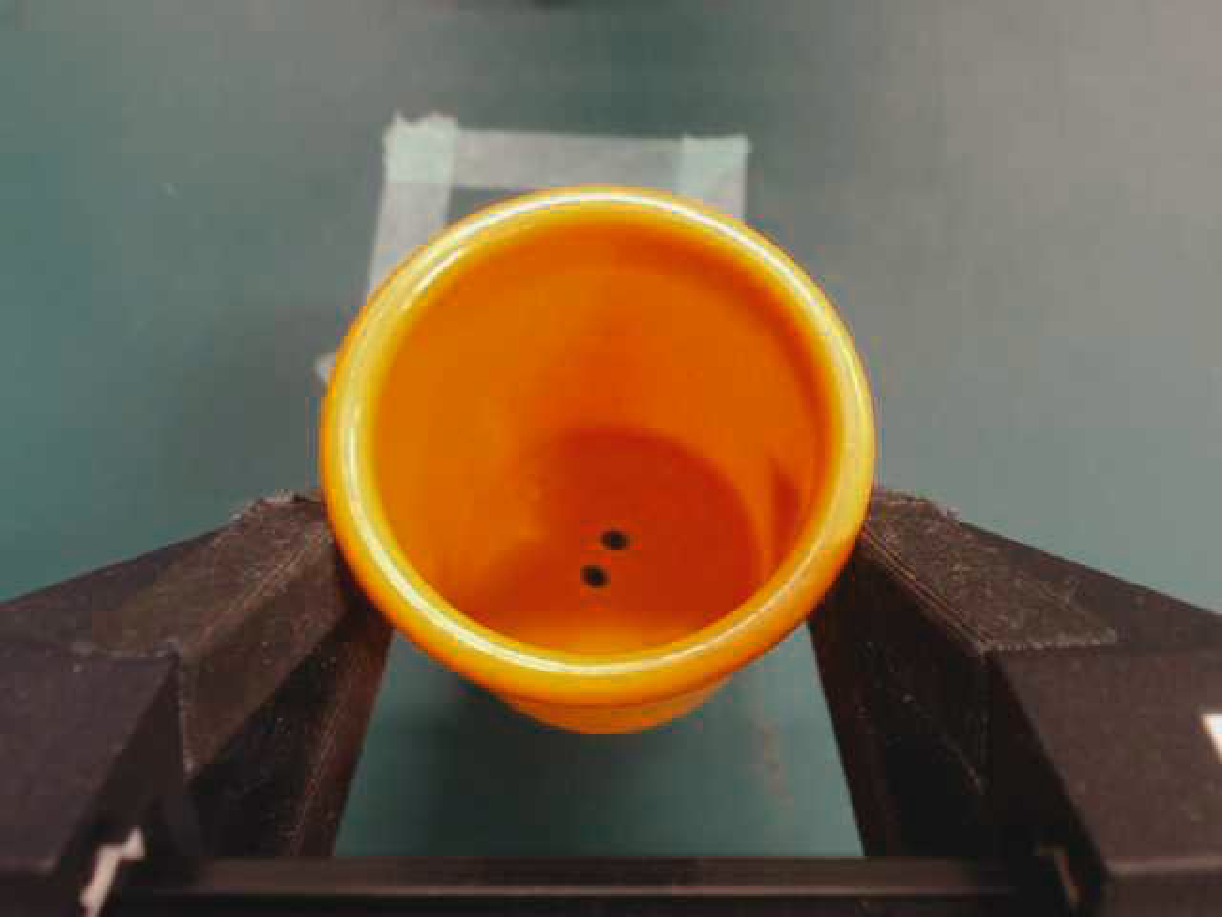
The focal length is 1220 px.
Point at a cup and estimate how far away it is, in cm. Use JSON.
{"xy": [600, 419], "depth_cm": 16.3}
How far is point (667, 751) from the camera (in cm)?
18.6
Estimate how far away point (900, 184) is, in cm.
23.0
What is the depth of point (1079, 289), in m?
0.220
